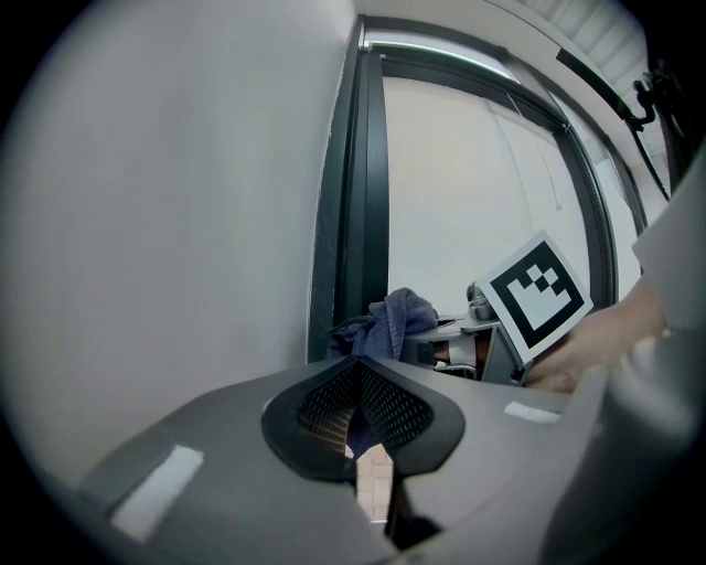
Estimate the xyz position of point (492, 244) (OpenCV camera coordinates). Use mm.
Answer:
(294, -75, 293)

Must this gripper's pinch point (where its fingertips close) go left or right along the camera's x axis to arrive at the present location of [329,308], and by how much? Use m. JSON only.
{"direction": "left", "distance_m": 0.039}

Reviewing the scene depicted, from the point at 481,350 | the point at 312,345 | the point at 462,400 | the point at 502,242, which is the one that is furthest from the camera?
the point at 502,242

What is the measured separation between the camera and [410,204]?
30.4 centimetres

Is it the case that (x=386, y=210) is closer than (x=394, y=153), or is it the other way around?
(x=386, y=210)

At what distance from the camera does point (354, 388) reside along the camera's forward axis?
98 mm

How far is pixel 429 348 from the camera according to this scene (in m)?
0.129

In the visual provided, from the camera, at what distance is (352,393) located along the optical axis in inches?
3.82

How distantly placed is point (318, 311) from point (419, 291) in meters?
0.190

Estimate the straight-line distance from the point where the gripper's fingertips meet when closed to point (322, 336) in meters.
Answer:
0.105

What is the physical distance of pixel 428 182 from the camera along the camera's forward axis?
304 millimetres

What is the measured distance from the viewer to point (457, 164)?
0.303m

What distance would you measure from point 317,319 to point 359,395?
0.393 feet

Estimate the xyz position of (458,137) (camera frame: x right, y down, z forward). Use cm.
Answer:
(26.4, -36.3, 30.6)

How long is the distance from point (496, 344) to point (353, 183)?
0.788 ft

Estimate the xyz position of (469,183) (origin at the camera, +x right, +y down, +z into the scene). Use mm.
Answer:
(257, -215, 300)

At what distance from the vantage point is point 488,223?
0.295 meters

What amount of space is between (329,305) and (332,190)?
5.99 inches

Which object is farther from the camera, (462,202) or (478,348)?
(462,202)

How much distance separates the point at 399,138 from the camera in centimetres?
31.0

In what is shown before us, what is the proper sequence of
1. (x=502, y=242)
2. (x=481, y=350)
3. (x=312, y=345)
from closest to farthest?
(x=481, y=350), (x=312, y=345), (x=502, y=242)

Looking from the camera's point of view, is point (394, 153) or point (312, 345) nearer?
point (312, 345)

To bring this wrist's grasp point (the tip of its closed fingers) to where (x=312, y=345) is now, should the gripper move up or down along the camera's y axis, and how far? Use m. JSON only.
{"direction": "down", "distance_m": 0.032}

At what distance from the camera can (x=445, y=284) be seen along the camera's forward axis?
295 mm

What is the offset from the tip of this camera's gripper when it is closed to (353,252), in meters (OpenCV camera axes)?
(-0.009, -0.088, 0.101)

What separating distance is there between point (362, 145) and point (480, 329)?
11.08 inches

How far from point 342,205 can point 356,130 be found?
0.475 feet
